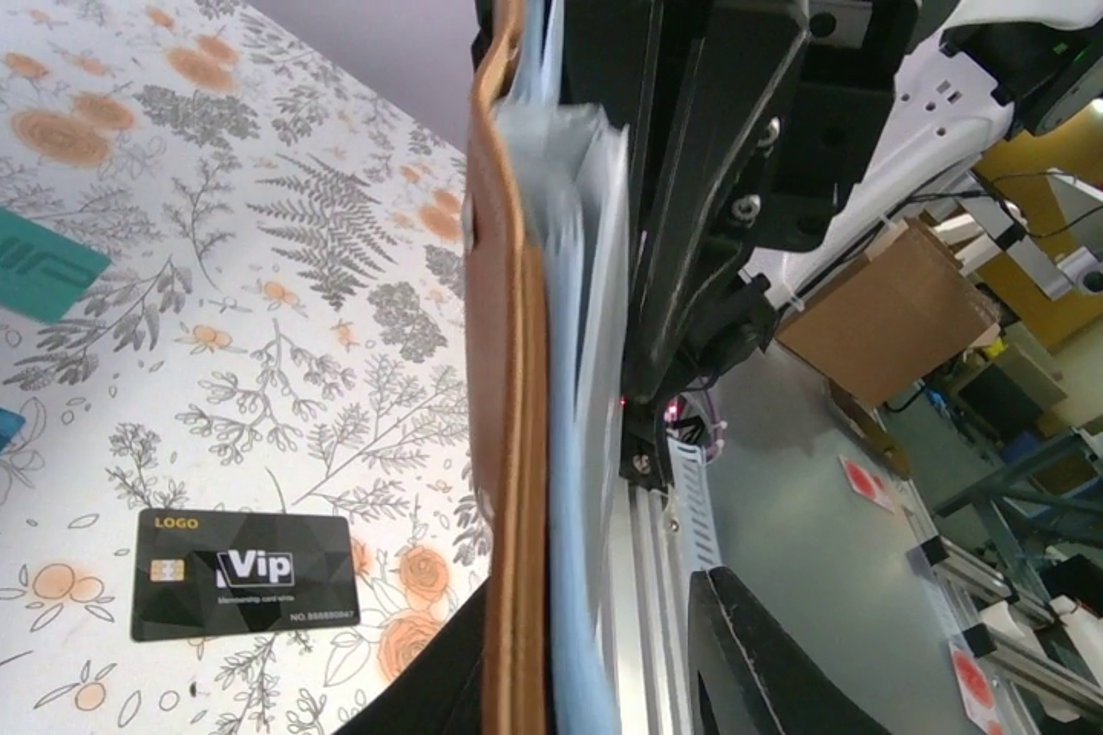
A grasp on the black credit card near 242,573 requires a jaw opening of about 5.1 cm.
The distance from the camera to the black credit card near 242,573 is 27.1 cm.
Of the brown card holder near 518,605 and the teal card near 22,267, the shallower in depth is the brown card holder.
